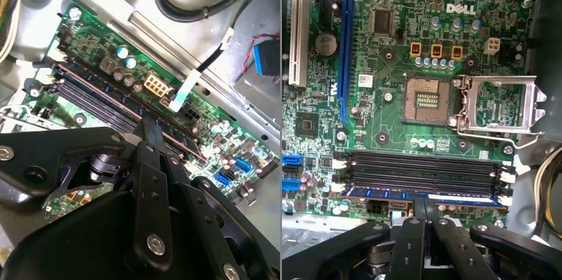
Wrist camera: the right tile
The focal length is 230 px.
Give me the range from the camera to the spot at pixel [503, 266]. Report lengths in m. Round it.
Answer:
About 0.10 m
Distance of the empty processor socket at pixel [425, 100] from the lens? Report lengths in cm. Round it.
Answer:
About 21 cm
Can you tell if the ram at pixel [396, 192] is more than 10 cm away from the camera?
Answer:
Yes
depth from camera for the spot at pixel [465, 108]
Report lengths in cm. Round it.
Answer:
About 21 cm
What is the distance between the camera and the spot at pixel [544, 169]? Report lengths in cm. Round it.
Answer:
About 22 cm
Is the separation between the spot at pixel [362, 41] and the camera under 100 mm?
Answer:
No
